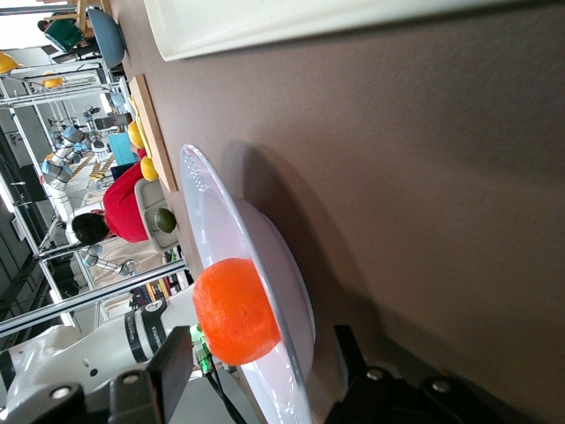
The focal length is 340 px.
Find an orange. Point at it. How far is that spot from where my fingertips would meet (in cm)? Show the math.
Where the fingertips would meet: at (262, 337), depth ≈ 16.4 cm
Orange: at (234, 313), depth ≈ 20.4 cm
Ahead = object depth - fingertip depth = 20.4 - 16.4 = 4.0 cm
Right of the fingertips ≈ -1.9 cm
Down from the fingertips ≈ 0.0 cm
Distance = √(ahead² + right² + down²) = √(4.0² + (-1.9)² + 0.0²) = 4.4 cm
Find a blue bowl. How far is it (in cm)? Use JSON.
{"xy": [109, 34], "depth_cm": 80.0}
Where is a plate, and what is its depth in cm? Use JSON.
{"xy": [281, 393], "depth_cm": 24.0}
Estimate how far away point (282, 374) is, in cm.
24.4
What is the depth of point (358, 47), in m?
0.100
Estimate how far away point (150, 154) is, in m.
0.948
